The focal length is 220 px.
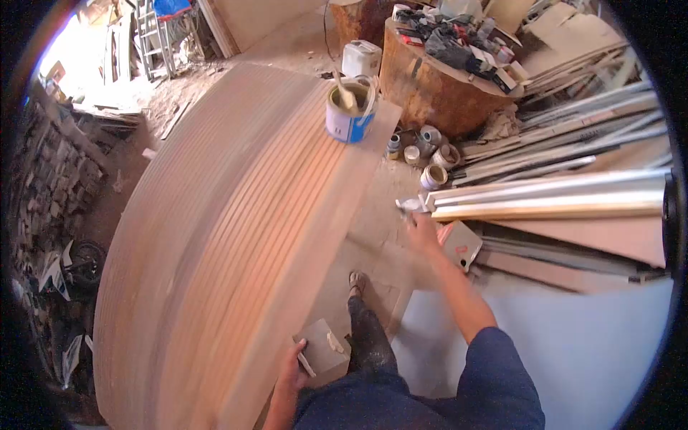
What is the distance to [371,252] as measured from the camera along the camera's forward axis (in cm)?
139.6

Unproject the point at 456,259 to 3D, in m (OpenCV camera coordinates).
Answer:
(0.656, 0.213, 1.136)

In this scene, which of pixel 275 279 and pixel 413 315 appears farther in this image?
pixel 413 315

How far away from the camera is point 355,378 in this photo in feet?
1.529

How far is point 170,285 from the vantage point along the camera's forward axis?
0.520 metres

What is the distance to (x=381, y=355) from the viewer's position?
57.6 cm

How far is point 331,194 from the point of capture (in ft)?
2.168

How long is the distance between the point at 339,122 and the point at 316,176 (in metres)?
0.181

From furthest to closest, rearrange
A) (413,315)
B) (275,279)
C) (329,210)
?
(413,315) > (329,210) > (275,279)

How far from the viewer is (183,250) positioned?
0.565 m

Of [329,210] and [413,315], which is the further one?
[413,315]

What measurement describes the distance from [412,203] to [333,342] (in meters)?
1.185

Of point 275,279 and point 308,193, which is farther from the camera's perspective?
point 308,193

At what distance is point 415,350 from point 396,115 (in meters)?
1.053

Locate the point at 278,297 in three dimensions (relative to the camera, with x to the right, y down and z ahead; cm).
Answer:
(-17.4, 20.8, 56.3)

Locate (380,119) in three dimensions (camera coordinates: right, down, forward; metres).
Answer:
(0.139, -0.371, 0.728)

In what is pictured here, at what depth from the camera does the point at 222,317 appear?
0.526m

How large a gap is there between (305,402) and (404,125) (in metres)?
1.575

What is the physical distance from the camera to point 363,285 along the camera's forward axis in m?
1.219

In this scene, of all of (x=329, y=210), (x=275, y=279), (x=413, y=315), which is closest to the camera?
(x=275, y=279)

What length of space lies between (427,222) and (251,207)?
49.6cm

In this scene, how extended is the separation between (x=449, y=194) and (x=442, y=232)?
1.017ft

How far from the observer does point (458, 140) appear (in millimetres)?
1293
